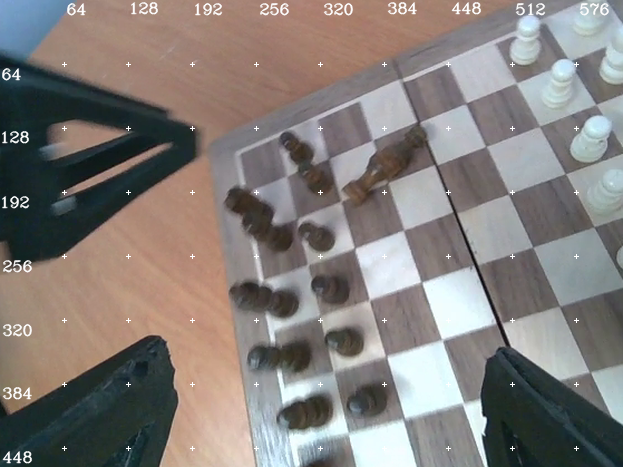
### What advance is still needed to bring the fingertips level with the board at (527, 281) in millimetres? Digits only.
105

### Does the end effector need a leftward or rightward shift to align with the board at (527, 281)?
right

